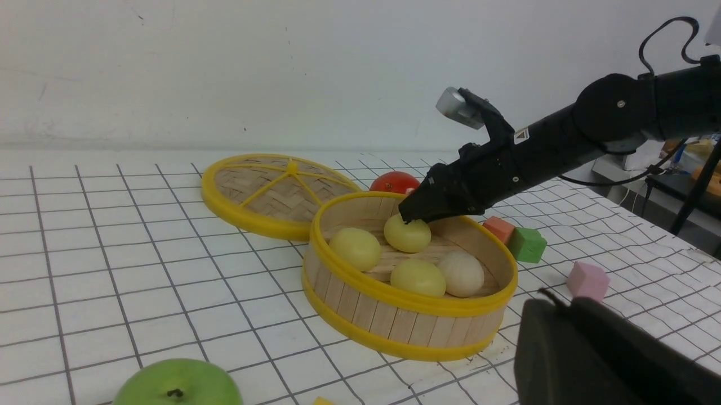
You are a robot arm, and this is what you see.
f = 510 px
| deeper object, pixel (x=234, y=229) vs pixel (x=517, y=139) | Pixel (x=234, y=229). |
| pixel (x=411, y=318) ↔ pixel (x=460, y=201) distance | 14 centimeters. |
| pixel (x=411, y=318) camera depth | 44 centimeters. |
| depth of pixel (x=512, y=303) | 59 centimeters. |
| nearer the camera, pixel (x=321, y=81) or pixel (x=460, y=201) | Pixel (x=460, y=201). |
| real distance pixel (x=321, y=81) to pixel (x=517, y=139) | 44 centimeters. |
